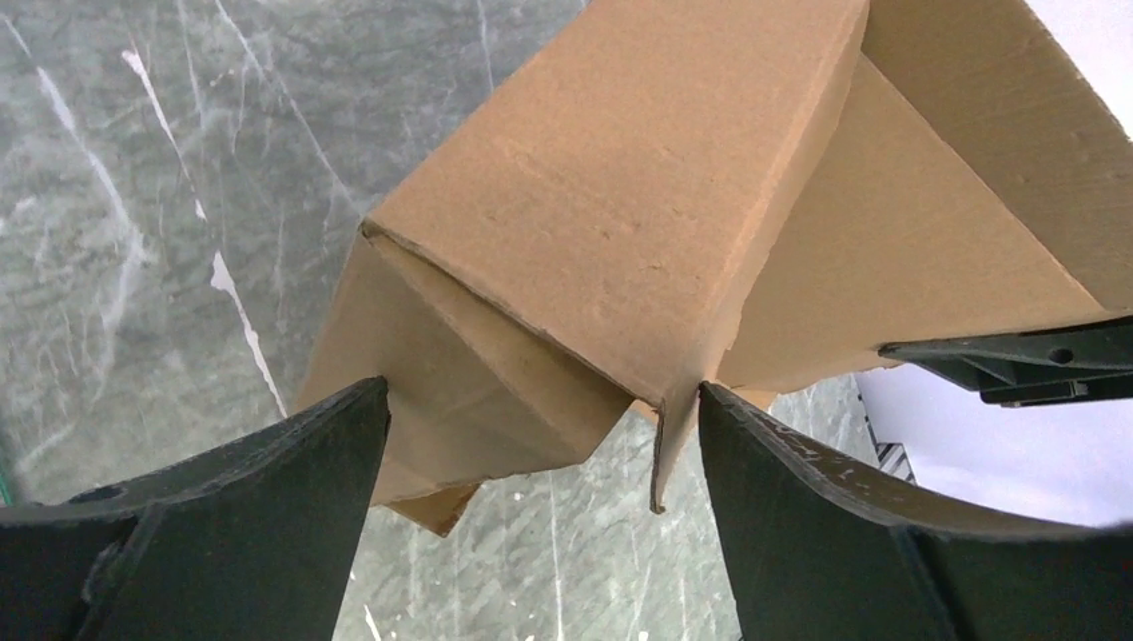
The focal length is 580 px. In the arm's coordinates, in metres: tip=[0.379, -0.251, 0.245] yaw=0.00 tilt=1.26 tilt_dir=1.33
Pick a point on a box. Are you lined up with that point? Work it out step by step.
Box: at (768, 186)
Going straight down, the gripper lands at: (541, 391)
Offset right in the image: about 0.038 m
Offset up in the image: about 0.053 m
Image right, in the arm's axes = (cos(yaw), sin(yaw)) = (cos(0.00), sin(0.00)) = (1.000, 0.000)
Image up, in the arm's axes = (-sin(yaw), cos(yaw)) = (0.000, 1.000)
Move = offset right * image right + offset up * image up = 0.038 * (1.000, 0.000) + 0.053 * (0.000, 1.000) = (0.038, 0.053) m
Target = tip + move = (0.379, -0.251) + (0.038, 0.053) = (0.417, -0.198) m
Distance to move = sqrt(0.038^2 + 0.053^2) = 0.065 m
Lined up (within 0.02 m)? 0.065 >= 0.02, so no
